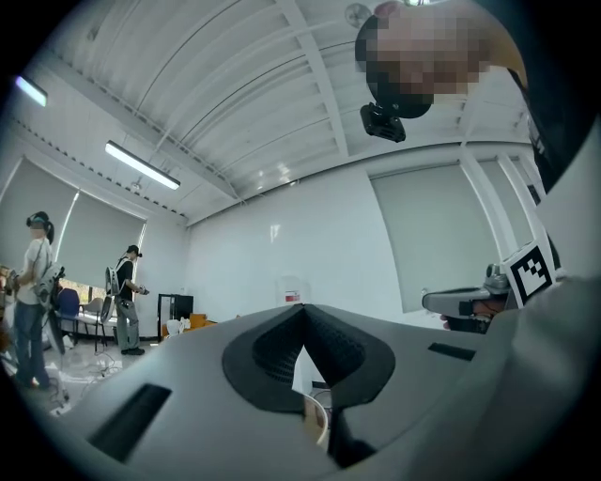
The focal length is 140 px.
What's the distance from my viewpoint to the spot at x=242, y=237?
about 226.2 cm
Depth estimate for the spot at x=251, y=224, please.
about 227.7 cm
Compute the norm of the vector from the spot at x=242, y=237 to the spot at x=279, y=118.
about 179.3 cm
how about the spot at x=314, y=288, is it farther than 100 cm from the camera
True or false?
true
